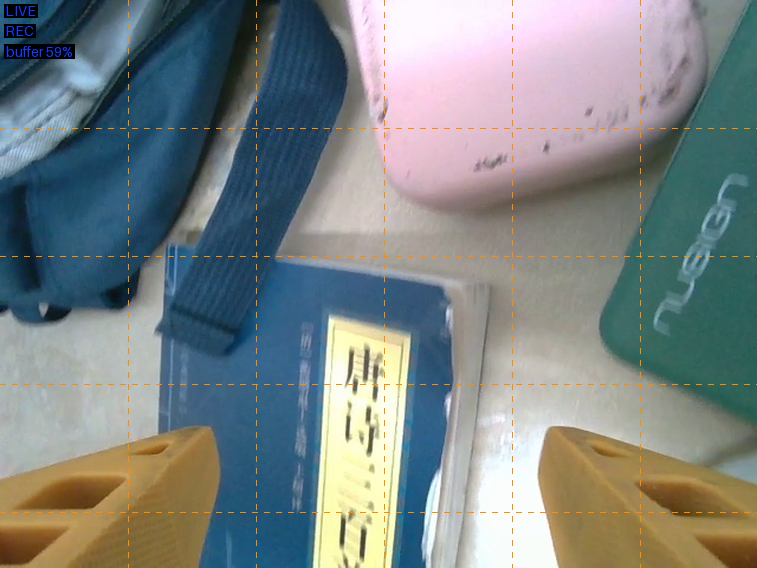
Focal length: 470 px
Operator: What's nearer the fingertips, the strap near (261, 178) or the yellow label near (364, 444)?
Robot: The yellow label
